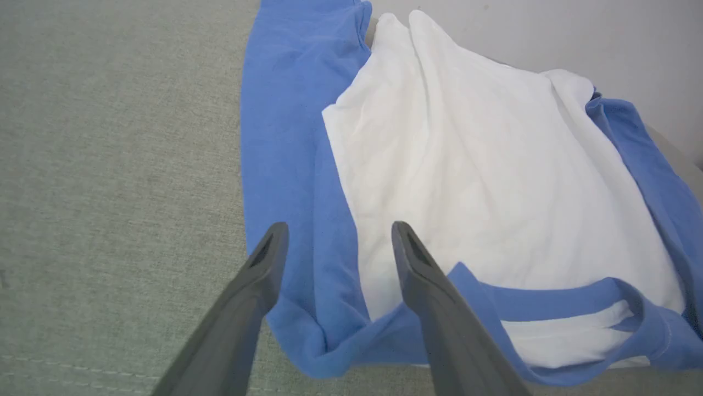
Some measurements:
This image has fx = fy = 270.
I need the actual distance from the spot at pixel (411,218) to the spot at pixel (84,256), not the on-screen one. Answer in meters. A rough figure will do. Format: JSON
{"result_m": 0.18}

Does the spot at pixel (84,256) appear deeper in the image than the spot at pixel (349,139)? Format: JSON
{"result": false}

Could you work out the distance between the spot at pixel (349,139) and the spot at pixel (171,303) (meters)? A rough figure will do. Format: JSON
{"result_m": 0.14}

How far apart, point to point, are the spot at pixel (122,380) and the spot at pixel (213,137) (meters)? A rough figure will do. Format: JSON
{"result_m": 0.14}

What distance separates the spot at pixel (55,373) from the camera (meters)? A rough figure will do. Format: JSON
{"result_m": 0.11}

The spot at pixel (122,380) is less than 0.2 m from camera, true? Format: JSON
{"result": true}

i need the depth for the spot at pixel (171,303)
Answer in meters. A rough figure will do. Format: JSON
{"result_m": 0.13}

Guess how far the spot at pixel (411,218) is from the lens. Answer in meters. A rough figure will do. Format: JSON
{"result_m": 0.18}

